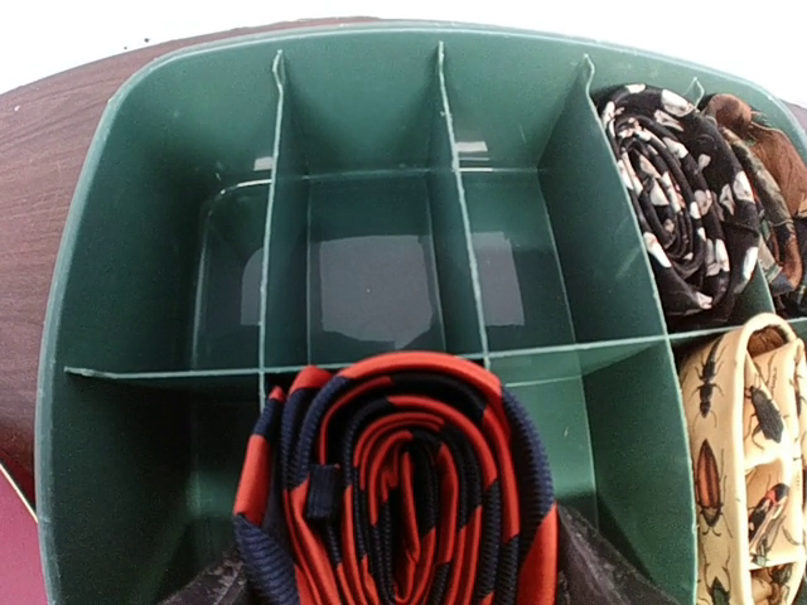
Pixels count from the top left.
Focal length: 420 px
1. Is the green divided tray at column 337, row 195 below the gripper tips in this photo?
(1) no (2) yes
1
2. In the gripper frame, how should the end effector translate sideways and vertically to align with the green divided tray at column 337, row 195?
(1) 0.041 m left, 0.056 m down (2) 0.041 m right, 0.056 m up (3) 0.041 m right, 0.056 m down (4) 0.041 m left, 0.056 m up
4
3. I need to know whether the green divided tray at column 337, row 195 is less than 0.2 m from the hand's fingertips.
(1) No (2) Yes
2
